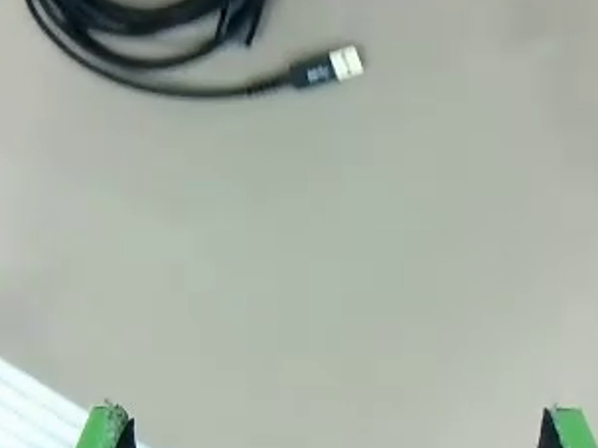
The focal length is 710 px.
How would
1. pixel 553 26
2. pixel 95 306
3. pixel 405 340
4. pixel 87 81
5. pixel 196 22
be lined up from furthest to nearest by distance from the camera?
pixel 95 306, pixel 405 340, pixel 87 81, pixel 196 22, pixel 553 26

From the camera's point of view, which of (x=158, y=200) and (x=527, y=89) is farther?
(x=158, y=200)

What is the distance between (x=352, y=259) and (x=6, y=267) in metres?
0.21

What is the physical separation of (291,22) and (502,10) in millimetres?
99

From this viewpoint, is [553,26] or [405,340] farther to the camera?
[405,340]

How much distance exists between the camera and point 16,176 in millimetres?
384

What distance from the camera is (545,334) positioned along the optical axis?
1.210 feet

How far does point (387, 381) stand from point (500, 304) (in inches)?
3.10

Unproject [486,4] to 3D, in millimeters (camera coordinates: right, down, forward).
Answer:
(86, -101, 311)

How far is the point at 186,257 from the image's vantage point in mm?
386

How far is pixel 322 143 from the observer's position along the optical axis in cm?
34.9

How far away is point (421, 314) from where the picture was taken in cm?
37.6

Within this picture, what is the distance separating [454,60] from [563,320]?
0.15 m

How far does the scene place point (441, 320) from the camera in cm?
37.6

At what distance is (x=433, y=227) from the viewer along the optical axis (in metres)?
0.36

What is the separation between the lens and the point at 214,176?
0.36 meters

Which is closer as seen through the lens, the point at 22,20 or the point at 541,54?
the point at 541,54

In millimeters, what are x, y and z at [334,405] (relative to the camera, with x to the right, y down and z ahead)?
(21, 106, 407)

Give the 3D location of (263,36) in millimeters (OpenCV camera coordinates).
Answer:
(-17, -90, 334)

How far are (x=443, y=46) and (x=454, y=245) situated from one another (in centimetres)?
10.2

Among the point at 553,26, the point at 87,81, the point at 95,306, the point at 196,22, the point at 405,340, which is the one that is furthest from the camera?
the point at 95,306

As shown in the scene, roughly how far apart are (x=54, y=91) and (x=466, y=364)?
26.9 cm

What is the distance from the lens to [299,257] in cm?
37.5
